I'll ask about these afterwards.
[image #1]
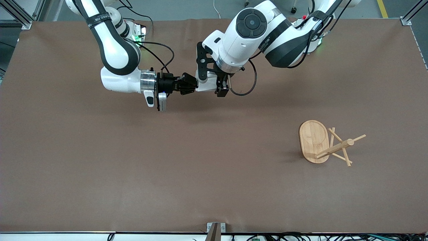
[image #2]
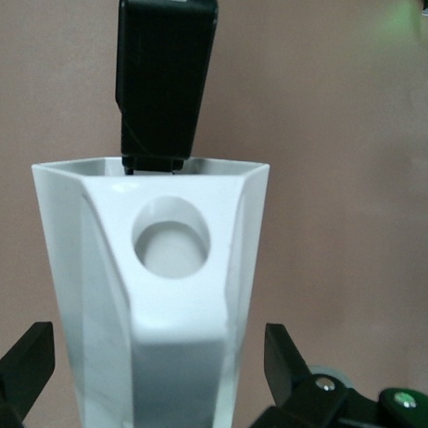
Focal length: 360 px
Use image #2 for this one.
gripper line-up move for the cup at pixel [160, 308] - right by 0.4 centimeters / up by 3.5 centimeters
